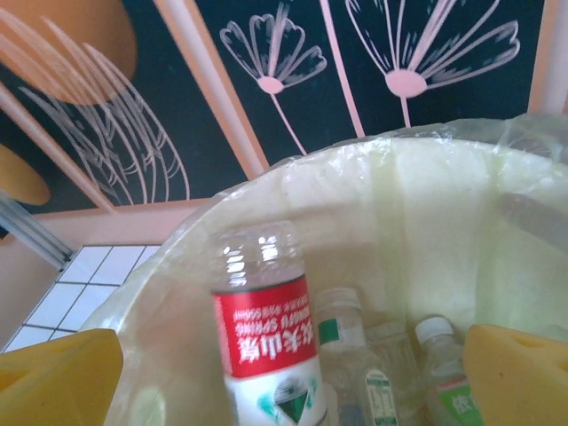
Operator: If you cut the photo vertically between the red-labelled plastic bottle at 264,342 and the yellowish bag liner at 373,187, would the yellowish bag liner at 373,187 be on the left-hand piece?
Robot: no
Operator: To crop the yellowish bag liner at 373,187 out of this picture while leaving the red-labelled plastic bottle at 264,342 in, which edge, right or left, should the crop come from?
Robot: right
Operator: Would a line sliding down from the top of the photo reach the red-labelled plastic bottle at 264,342 before the yellowish bag liner at 373,187?
Robot: no
